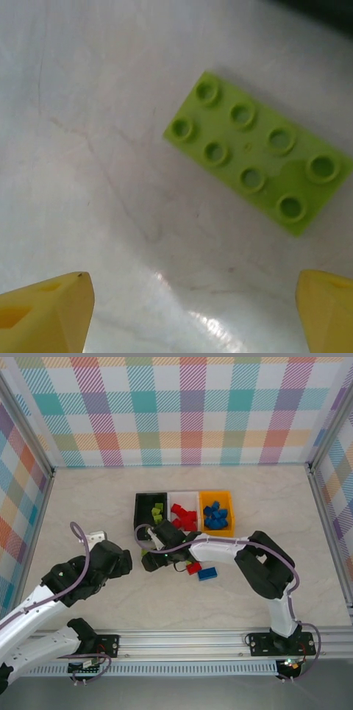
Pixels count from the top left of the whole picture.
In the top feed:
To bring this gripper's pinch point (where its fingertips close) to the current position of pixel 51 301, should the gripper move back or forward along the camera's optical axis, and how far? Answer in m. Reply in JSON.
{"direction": "back", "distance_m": 0.021}

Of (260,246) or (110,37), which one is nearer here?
(260,246)

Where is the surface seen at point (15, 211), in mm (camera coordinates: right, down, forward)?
(-88, 19, 161)

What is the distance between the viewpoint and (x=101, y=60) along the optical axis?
142 millimetres

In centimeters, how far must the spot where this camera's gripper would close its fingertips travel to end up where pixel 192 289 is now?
2.8

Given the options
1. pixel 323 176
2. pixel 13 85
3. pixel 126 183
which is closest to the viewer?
pixel 323 176

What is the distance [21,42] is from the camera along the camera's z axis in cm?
16.5

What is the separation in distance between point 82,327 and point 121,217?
53 mm

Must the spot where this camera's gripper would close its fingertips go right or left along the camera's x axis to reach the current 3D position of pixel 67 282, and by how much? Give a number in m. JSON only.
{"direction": "left", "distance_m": 0.036}

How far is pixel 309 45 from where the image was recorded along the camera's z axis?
0.341 feet

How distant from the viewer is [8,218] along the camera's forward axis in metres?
0.163

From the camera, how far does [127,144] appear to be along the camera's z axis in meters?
0.133

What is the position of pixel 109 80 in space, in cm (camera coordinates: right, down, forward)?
(-3.2, -4.6, 13.9)

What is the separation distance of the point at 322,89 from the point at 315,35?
0.021 metres

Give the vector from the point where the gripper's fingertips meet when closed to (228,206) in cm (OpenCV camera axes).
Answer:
(1.5, -2.4, 2.1)

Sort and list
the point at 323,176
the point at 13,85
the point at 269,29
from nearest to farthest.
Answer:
the point at 323,176 → the point at 269,29 → the point at 13,85

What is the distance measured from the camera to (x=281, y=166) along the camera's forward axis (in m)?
0.095

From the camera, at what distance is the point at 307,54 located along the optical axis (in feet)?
0.341

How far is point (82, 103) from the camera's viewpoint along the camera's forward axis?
14.5 cm

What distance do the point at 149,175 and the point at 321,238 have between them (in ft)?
0.239

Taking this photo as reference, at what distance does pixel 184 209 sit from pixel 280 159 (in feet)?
0.147

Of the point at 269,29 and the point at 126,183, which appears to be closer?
the point at 269,29

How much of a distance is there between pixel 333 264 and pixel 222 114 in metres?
0.066

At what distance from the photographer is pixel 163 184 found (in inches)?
4.93

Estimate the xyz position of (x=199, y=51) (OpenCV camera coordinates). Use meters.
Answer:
(0.010, -0.053, 0.121)

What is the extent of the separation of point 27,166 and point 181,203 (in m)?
0.092

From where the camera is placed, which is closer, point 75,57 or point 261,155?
point 261,155
